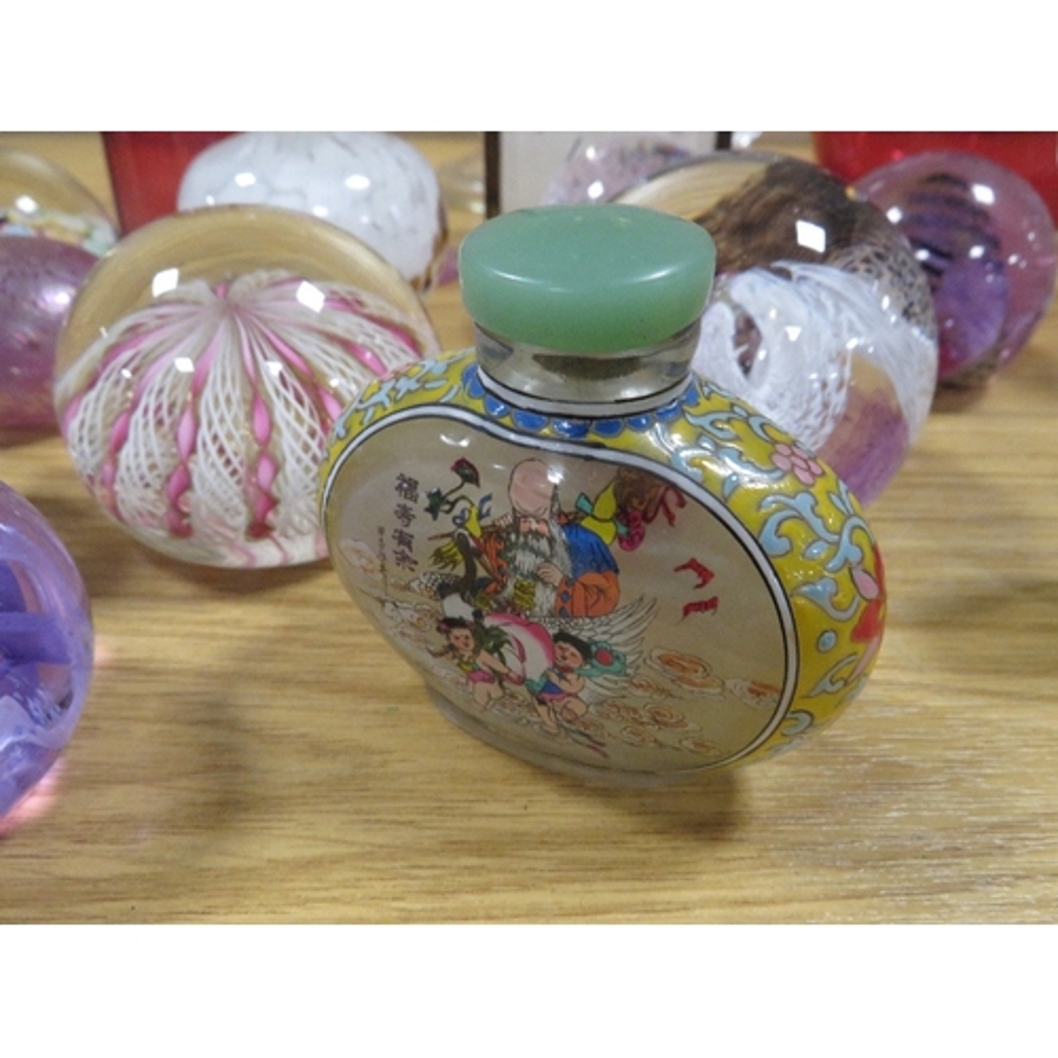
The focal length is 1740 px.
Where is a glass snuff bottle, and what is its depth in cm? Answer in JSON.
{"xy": [599, 517], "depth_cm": 23.5}
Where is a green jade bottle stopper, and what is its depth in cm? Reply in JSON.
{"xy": [587, 299], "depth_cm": 22.6}
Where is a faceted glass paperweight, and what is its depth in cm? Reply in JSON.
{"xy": [225, 375], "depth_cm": 29.1}
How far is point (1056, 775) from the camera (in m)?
0.268
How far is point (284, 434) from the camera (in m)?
0.291
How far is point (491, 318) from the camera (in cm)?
23.4
